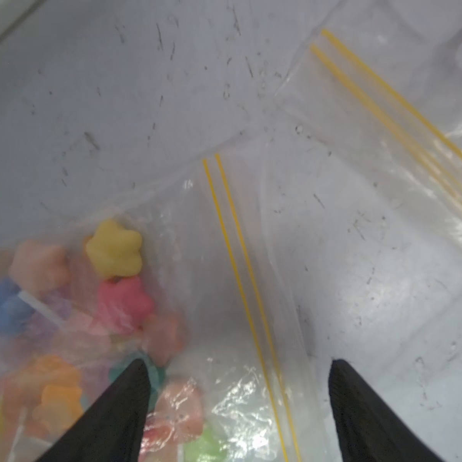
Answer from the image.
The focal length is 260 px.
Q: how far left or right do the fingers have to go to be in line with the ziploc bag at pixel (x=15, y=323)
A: left 10 cm
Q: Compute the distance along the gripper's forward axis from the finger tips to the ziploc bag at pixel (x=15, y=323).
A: 2 cm
